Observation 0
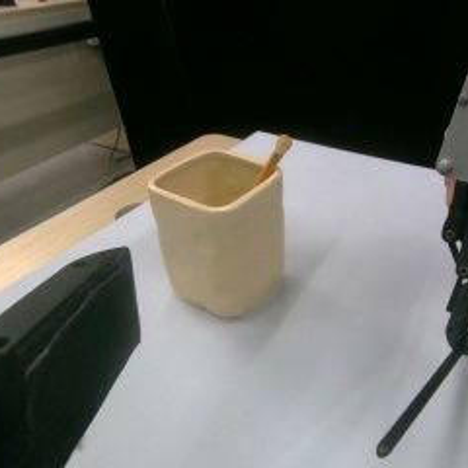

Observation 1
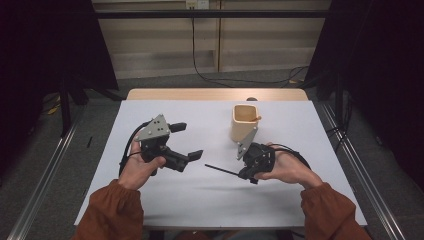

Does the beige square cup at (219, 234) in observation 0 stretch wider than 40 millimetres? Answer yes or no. Yes.
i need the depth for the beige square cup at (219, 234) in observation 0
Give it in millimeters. About 296 millimetres.
